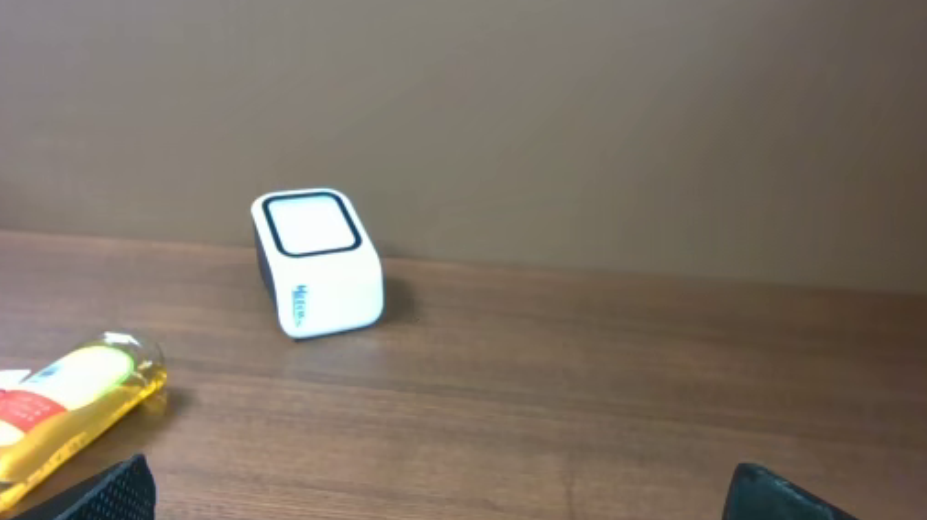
How much more must the gripper move forward for its fingers to be level with the bottle? Roughly is fine. Answer in a sentence.
The approach-axis offset between the TCP and the bottle is 17 cm.

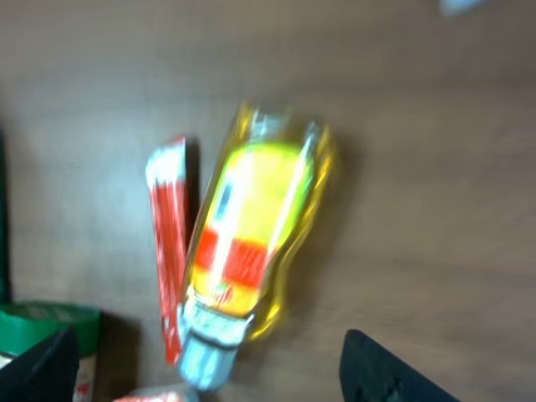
How much more must the gripper move forward for its fingers to be level with the bottle near (267,187)? Roughly is fine. Answer in a sentence.
The approach-axis offset between the TCP and the bottle near (267,187) is 13 cm.

